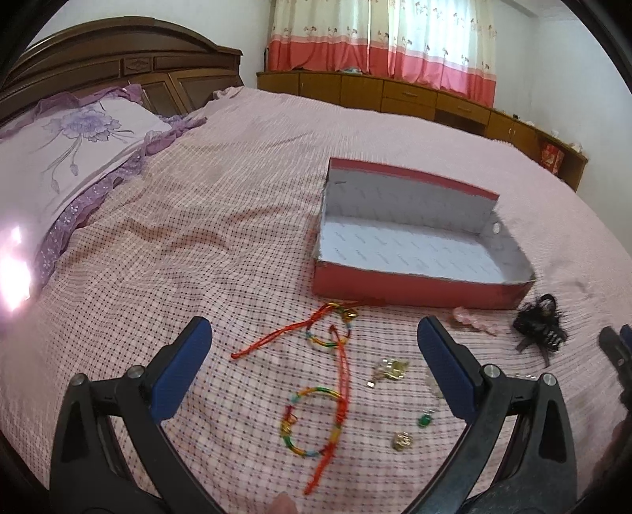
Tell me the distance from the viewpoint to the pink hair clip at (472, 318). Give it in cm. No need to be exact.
Approximately 21 centimetres.

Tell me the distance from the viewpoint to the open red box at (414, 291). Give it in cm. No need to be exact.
Approximately 21 centimetres.

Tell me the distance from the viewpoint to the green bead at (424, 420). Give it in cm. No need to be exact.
Approximately 14 centimetres.

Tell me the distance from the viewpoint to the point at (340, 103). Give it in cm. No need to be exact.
Approximately 186 centimetres.

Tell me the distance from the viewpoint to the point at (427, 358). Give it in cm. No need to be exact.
Approximately 9 centimetres.

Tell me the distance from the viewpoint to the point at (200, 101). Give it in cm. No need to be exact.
Approximately 92 centimetres.

